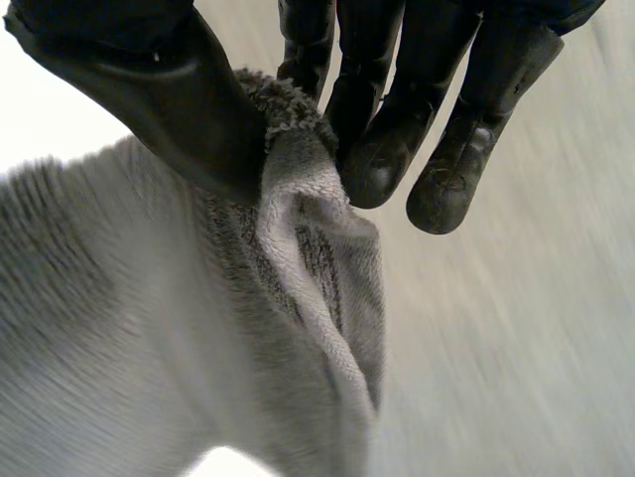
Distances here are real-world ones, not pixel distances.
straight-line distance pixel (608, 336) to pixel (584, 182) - 18 cm
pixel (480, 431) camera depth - 39 cm
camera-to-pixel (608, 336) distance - 44 cm
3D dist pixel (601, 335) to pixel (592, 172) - 18 cm
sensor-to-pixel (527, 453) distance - 42 cm
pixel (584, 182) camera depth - 42 cm
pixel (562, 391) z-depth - 43 cm
